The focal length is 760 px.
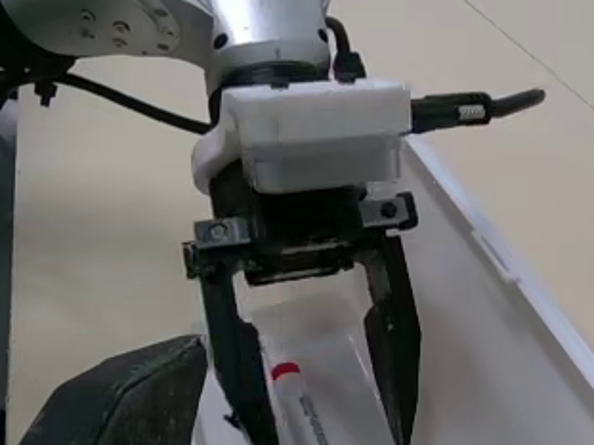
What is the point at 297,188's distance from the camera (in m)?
0.224

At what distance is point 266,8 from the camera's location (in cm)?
26.8

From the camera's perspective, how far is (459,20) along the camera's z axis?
651mm

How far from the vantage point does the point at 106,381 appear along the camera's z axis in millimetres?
82

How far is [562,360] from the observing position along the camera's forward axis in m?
0.212

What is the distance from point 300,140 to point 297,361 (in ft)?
0.536

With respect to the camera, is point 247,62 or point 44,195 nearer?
point 247,62

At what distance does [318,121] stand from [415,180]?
102mm

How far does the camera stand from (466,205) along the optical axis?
26.2 cm

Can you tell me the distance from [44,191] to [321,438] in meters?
0.266

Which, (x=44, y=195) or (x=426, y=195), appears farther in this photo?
(x=44, y=195)

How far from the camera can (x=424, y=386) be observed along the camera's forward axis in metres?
0.309

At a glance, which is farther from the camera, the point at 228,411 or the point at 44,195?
the point at 44,195

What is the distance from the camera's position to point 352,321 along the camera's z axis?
0.363 m

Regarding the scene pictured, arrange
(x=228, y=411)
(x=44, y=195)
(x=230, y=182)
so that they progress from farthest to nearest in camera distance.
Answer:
(x=44, y=195)
(x=228, y=411)
(x=230, y=182)

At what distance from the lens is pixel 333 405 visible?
1.062 feet

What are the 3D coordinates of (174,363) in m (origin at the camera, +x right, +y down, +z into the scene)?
(-0.014, 0.017, 0.092)

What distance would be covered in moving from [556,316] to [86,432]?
175 mm

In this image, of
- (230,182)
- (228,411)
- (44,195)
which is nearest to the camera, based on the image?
(230,182)

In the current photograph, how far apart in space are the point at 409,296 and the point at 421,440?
3.00 inches

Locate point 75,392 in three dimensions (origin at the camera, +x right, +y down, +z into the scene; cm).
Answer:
(-2.3, 1.8, 7.9)

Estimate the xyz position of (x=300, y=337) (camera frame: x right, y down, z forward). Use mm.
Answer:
(2, 55, 359)

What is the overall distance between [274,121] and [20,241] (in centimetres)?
28.0
